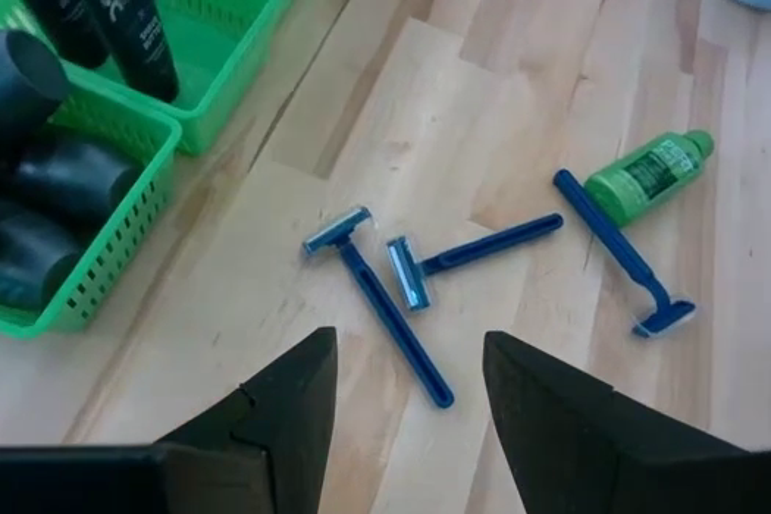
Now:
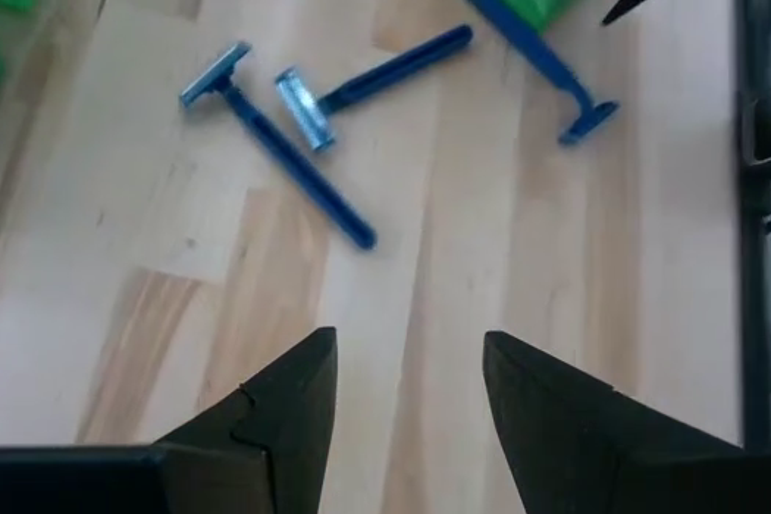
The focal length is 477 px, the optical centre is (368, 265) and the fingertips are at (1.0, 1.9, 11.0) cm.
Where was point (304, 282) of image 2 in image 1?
[381, 428]
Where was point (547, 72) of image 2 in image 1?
[626, 266]
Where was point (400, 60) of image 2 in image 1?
[496, 238]
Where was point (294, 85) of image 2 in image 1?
[401, 249]
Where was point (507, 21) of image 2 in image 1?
[594, 216]
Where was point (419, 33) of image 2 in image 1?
[515, 215]
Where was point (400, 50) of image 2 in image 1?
[497, 229]
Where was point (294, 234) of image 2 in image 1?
[379, 381]
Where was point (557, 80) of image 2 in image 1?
[635, 274]
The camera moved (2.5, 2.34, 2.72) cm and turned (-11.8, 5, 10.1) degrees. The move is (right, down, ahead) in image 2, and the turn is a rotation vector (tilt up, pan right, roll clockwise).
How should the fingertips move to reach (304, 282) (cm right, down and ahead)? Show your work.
In image 1: (381, 428)
Lens distortion: small
Corrected for the turn = (381, 428) rotated by (11.8, -5, -10.1) degrees = (358, 324)
Parallax in x = 358 - 304 = 54 px
Pixels from centre = 358 - 368 = -10 px
Depth = (focal length × move right - pixels from centre × move ahead) / parallax = (477 × 2.5 - (-10) × 2.72) / 54 = (1192.5 - (-27.2)) / 54 = 1219.7 / 54 = 22.6 cm
Right of the camera = (x - centre x) × depth / focal length = (304 - 368) × 22.6 / 477 = -3.0 cm
Down from the camera = (y - centre y) × depth / focal length = (282 - 265) × 22.6 / 477 = 0.8 cm
Offset = (right, down, depth) - fingertips = (-3.0, 0.8, 22.6) - (1.0, 1.9, 11.0) = (-4.0, -1.1, 11.6) cm
Between the fingers? no
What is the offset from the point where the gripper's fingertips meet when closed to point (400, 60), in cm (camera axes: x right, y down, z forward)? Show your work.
In image 1: (496, 238)
Lens distortion: small
Corrected for the turn = (496, 238) rotated by (11.8, -5, -10.1) degrees = (441, 120)
Parallax in y = 120 - 60 = 60 px
Pixels from centre = 120 - 265 = -145 px
Depth = (focal length × move down - pixels from centre × move ahead) / parallax = (477 × 2.34 - (-145) × 2.72) / 60 = (1116.18 - (-394.4)) / 60 = 1510.58 / 60 = 25.2 cm
Right of the camera = (x - centre x) × depth / focal length = (400 - 368) × 25.2 / 477 = 1.7 cm
Down from the camera = (y - centre y) × depth / focal length = (60 - 265) × 25.2 / 477 = -10.8 cm
Offset = (right, down, depth) - fingertips = (1.7, -10.8, 25.2) - (1.0, 1.9, 11.0) = (0.7, -12.7, 14.2) cm
Between the fingers? no
